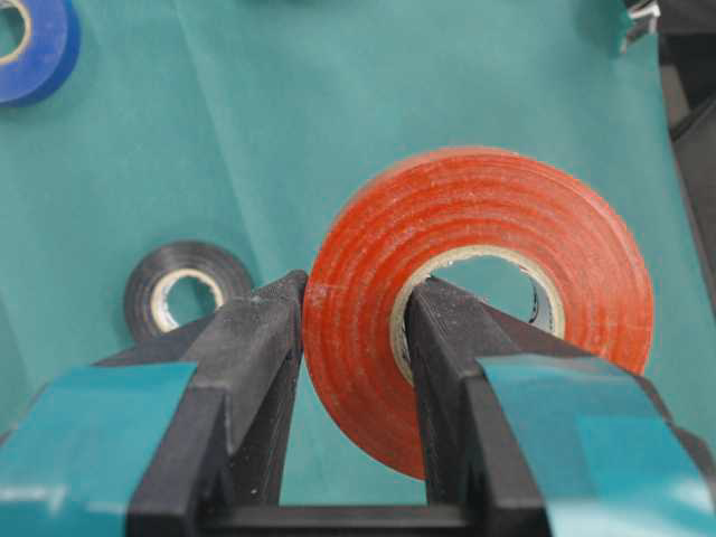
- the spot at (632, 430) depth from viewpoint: 7.3 centimeters
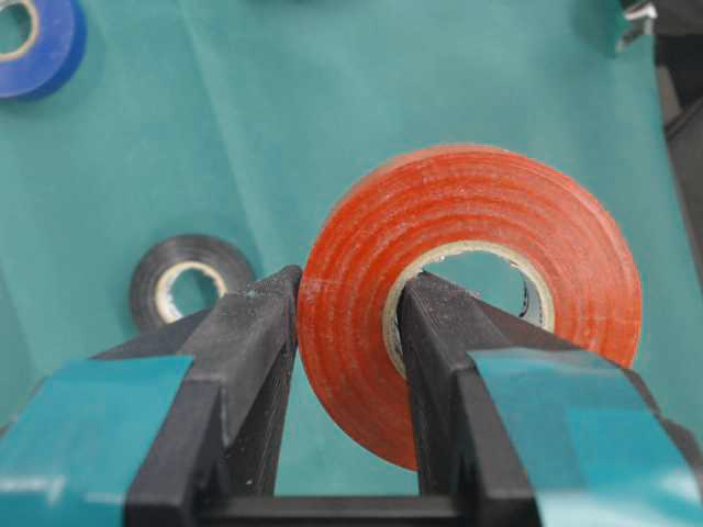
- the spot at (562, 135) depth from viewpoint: 38.8 centimeters
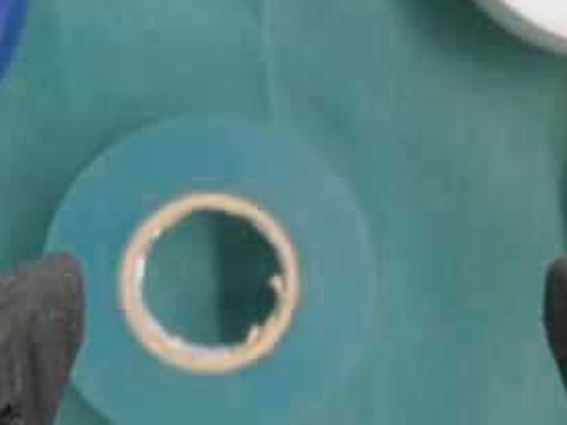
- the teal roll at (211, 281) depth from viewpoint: 30.2 centimeters
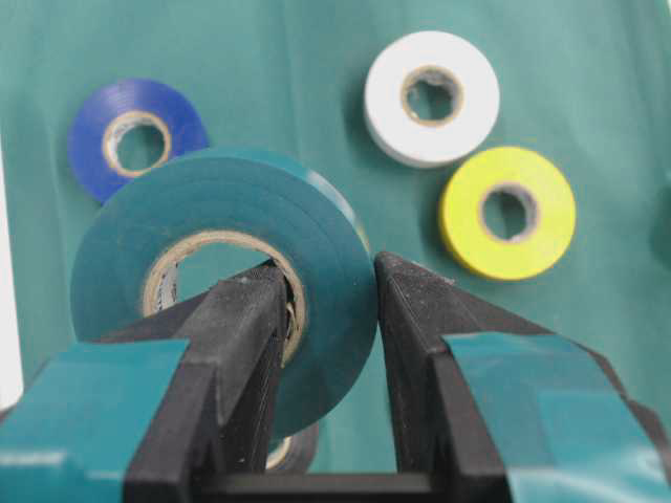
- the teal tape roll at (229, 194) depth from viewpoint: 14.3 centimeters
